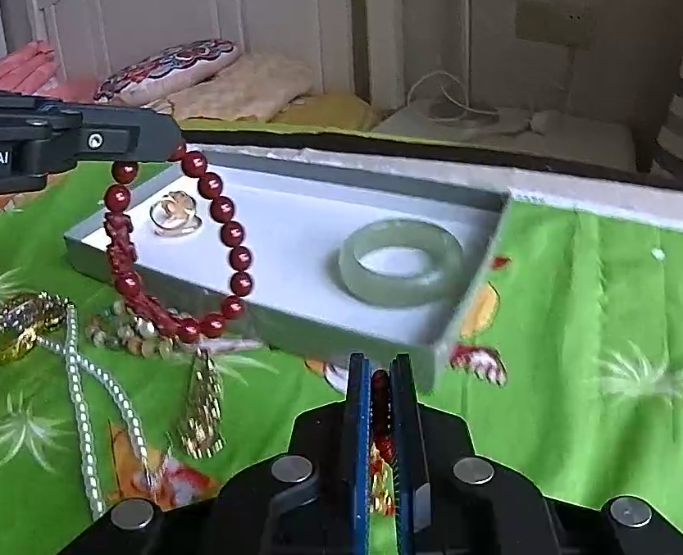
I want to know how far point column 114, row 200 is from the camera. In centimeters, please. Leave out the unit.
18.1
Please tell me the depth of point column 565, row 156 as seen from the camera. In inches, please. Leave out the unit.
32.1
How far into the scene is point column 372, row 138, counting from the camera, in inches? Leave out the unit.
21.0
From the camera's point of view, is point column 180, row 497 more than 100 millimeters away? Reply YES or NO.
YES
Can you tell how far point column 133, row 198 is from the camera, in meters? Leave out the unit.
0.401
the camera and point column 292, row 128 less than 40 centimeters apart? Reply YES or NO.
NO
